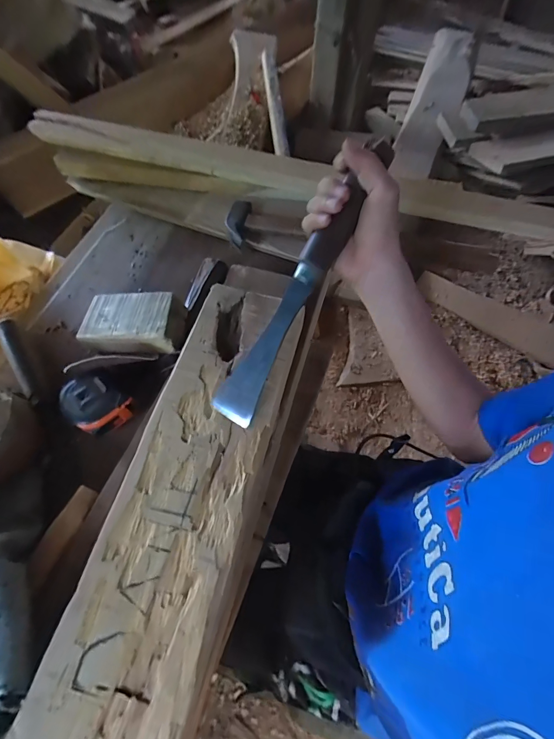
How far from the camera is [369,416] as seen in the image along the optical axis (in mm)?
1175

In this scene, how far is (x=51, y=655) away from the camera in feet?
0.782

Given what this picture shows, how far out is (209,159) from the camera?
504mm

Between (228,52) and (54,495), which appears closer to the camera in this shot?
(54,495)

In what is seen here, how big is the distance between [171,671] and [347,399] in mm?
1016

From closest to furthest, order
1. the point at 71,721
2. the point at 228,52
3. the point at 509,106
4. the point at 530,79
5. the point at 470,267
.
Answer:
1. the point at 71,721
2. the point at 470,267
3. the point at 509,106
4. the point at 530,79
5. the point at 228,52

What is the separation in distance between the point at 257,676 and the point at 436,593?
0.308m

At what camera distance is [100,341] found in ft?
1.290

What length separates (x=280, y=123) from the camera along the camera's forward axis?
62.66 inches

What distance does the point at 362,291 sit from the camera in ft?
1.032

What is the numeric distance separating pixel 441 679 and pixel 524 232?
49.1 cm

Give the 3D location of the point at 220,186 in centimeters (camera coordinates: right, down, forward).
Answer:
(-8.4, -27.1, 51.3)

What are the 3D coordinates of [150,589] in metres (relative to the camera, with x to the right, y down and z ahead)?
(-0.095, 0.165, 0.259)

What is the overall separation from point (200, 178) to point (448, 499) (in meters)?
0.518

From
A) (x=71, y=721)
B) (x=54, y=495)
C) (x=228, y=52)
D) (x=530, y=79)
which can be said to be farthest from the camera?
(x=228, y=52)

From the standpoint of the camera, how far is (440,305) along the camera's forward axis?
1.341 metres

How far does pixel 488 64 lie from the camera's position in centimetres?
178.3

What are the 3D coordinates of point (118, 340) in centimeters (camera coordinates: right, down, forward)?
(-17.7, -3.2, 38.7)

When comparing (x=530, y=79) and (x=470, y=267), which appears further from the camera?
(x=530, y=79)

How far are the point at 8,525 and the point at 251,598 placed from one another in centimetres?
26.8

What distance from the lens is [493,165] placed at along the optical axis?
138.9 cm

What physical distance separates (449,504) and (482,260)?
329 millimetres

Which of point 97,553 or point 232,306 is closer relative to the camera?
point 97,553
